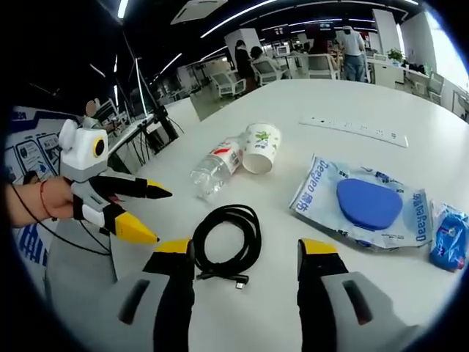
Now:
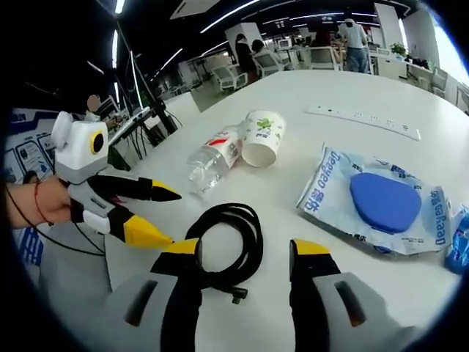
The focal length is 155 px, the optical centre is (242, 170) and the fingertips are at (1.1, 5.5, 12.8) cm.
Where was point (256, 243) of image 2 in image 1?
[255, 238]
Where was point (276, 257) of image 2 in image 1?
[272, 250]
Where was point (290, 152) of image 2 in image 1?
[285, 160]
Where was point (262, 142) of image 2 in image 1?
[260, 152]
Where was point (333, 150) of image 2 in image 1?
[322, 159]
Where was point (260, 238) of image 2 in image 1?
[259, 234]
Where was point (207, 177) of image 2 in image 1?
[211, 182]
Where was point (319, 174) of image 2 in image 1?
[309, 180]
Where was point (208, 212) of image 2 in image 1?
[213, 212]
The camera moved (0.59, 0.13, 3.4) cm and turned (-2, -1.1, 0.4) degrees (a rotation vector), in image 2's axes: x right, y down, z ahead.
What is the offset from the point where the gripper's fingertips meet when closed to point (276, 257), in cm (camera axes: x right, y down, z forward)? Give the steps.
Match in image 1: (272, 250)
Lens distortion: too large to triangulate
Depth ≈ 13.9 cm
Right of the camera ≈ 3.5 cm
Down from the camera ≈ 9.0 cm
Offset = (right, down, depth) − fingertips = (3.5, 9.0, 13.9) − (1.1, 5.5, 12.8) = (2.4, 3.5, 1.1) cm
Would closing now pinch that exact spot? no
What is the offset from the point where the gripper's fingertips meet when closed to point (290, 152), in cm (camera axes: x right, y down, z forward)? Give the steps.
Match in image 1: (285, 160)
Lens distortion: small
With the camera's turn undone = (285, 160) rotated by (2, 1.1, -0.4) degrees = (288, 154)
Disparity in x = 288 − 290 = -2 px, too small to triangulate
Depth ≈ 25.0 cm
Right of the camera ≈ 8.1 cm
Down from the camera ≈ -3.1 cm
Offset = (right, down, depth) − fingertips = (8.1, -3.1, 25.0) − (1.1, 5.5, 12.8) = (7.0, -8.6, 12.2) cm
Would closing now pinch that exact spot? no
